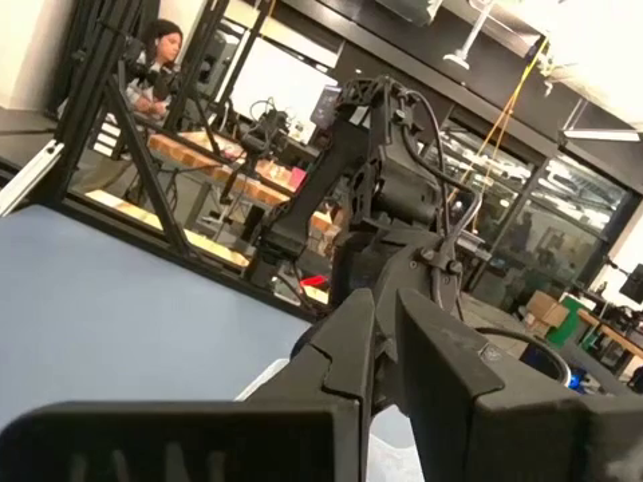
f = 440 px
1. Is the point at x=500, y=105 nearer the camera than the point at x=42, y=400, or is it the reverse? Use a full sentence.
In this photo, of the point at x=500, y=105 and the point at x=42, y=400, the one closer to the camera is the point at x=42, y=400.
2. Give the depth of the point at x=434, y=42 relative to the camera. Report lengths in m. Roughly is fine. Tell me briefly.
The point at x=434, y=42 is at a depth of 4.0 meters.
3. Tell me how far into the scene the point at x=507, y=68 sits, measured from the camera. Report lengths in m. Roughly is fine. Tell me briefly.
The point at x=507, y=68 sits 4.1 meters from the camera.
